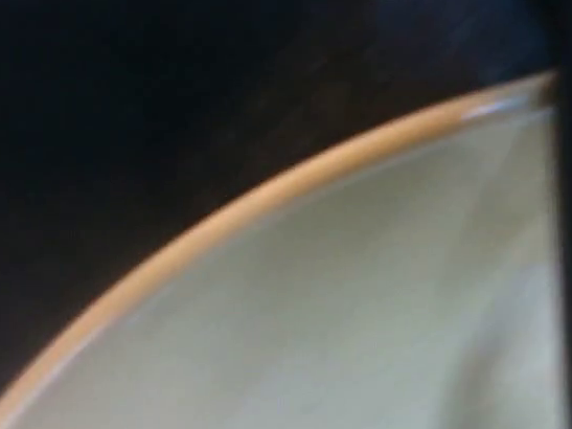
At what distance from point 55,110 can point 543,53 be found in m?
0.10

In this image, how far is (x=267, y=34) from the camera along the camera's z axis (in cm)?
18.9

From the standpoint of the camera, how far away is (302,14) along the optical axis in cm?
18.8

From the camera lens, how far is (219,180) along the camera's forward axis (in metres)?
0.19

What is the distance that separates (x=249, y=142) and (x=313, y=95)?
16 mm

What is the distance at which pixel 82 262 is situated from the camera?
0.19 meters

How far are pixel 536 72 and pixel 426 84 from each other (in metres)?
0.02

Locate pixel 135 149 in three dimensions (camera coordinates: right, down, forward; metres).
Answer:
(-0.029, -0.013, 0.190)

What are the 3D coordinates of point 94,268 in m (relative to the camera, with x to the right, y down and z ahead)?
(-0.038, 0.011, 0.191)

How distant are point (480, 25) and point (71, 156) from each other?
8.4cm

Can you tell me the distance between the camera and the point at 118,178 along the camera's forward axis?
190 mm

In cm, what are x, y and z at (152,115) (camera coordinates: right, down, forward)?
(-2.6, -1.9, 18.9)

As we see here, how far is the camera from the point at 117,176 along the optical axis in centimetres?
19.0

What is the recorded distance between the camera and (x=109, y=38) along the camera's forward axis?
0.19m

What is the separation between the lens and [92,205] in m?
0.19

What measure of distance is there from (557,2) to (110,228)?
0.327 feet

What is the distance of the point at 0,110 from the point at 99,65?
0.02 metres

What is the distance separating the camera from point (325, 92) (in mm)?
190
